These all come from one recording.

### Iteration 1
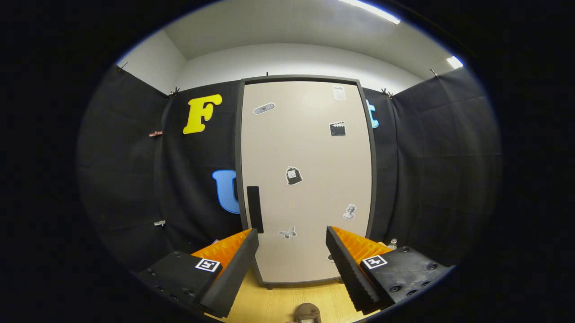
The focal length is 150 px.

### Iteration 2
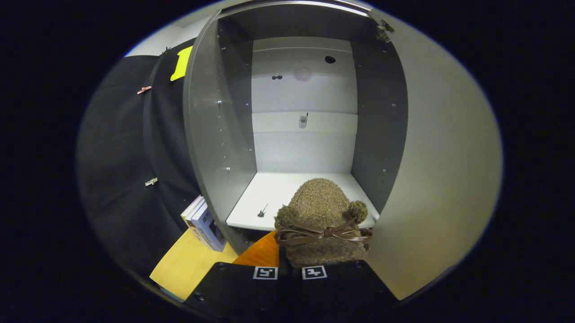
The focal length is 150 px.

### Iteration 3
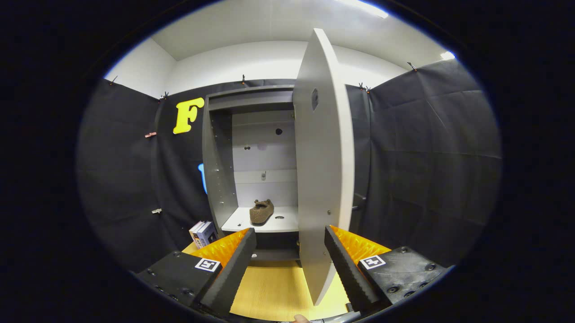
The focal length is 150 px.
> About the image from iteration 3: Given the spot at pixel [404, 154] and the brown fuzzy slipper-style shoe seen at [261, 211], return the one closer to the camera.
brown fuzzy slipper-style shoe seen at [261, 211]
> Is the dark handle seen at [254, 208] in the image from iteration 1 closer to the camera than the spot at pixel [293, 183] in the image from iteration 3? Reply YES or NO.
YES
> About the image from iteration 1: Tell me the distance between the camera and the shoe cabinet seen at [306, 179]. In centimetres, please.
38.3
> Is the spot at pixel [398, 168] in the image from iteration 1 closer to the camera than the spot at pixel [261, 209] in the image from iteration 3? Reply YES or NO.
NO
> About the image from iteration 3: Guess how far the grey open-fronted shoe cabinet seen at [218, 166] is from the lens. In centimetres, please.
57.7
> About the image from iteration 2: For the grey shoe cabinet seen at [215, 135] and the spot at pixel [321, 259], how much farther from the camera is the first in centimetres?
17.2
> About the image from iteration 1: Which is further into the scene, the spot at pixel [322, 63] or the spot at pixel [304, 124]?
spot at pixel [322, 63]
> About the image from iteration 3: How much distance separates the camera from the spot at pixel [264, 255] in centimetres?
55.4
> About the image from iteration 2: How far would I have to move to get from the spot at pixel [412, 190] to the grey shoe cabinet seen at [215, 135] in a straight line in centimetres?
35.0
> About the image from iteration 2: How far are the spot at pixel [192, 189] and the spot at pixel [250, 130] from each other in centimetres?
61.9
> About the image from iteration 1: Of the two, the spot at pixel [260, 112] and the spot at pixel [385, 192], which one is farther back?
spot at pixel [385, 192]
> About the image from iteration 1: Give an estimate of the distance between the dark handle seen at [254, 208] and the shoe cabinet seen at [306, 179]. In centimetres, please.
16.8
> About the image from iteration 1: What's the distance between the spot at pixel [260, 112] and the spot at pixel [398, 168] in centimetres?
107.4
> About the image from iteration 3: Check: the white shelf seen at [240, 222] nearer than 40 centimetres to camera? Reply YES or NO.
NO
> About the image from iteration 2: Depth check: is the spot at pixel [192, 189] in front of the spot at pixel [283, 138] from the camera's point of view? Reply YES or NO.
NO
